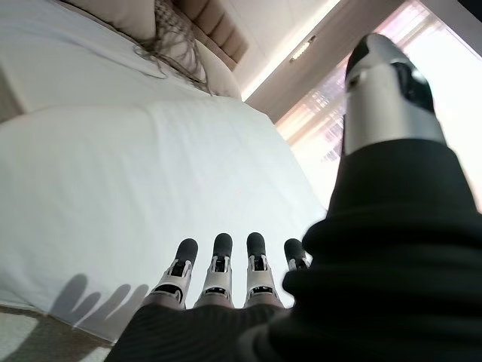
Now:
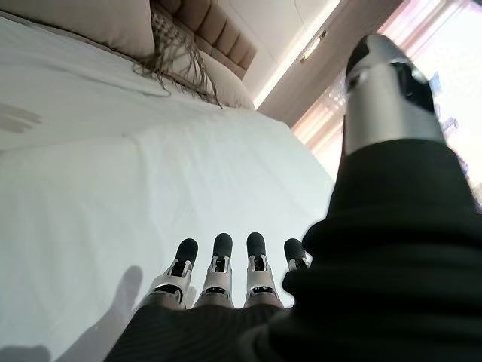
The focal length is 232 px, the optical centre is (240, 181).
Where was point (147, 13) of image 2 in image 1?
[151, 0]
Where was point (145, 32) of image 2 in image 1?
[148, 17]
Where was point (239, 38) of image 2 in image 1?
[233, 32]
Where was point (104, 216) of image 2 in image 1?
[128, 160]
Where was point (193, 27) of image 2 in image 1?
[191, 16]
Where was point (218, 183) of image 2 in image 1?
[207, 154]
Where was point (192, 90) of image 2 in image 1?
[186, 76]
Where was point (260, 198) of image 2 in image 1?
[239, 171]
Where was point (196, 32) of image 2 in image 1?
[194, 21]
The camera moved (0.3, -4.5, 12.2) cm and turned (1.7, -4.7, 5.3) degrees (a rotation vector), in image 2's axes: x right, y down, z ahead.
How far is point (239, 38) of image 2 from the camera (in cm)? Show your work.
In image 1: (233, 32)
Lens distortion: small
Corrected for the turn = (233, 32) rotated by (-1.7, 4.7, -5.3) degrees = (239, 42)
Shift in y = 42 − 38 = 4 px, too small to triangulate
Depth ≈ 166.6 cm
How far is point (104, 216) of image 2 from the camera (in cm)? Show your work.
In image 1: (128, 160)
Lens distortion: small
Corrected for the turn = (128, 160) rotated by (-1.7, 4.7, -5.3) degrees = (150, 177)
Shift in x = 150 − 104 = 46 px
Pixels from centre = 150 − 240 = -90 px
Depth = (focal length × move right − pixels from centre × move ahead) / shift = (232 × 0.3 − (-90) × 12.2) / 46 = (69.6 − (-1098)) / 46 = 1167.6 / 46 = 25.4 cm
